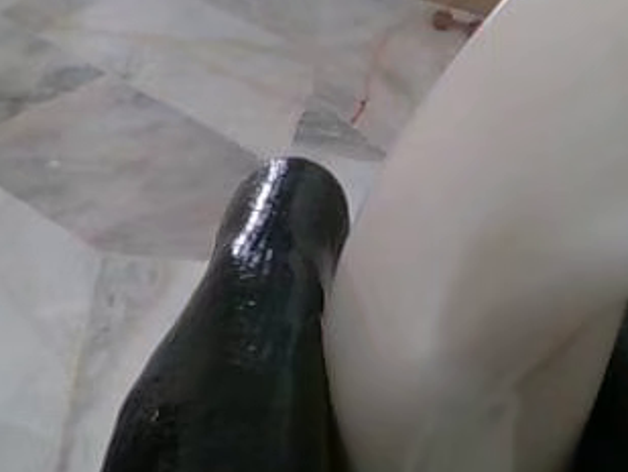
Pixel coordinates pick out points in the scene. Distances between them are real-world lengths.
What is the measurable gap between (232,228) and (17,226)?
101.9cm

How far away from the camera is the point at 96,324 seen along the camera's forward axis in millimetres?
947

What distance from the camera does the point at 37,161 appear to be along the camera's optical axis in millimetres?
1117

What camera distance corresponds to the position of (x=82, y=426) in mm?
862

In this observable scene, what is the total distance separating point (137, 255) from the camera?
1.028 meters

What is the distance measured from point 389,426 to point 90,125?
1185 millimetres

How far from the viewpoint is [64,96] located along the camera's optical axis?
4.014 ft

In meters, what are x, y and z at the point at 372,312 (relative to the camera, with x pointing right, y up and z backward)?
(0.004, -0.006, -0.062)

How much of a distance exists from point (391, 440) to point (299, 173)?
0.034 m

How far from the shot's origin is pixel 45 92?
122.4 centimetres

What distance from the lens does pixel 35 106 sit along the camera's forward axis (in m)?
1.194

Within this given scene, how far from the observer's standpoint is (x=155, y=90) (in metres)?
1.267

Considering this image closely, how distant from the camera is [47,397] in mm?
878

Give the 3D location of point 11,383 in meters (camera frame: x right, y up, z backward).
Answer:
(-0.326, -0.158, -0.881)

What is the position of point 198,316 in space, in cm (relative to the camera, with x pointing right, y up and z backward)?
(-0.9, -0.6, -6.7)
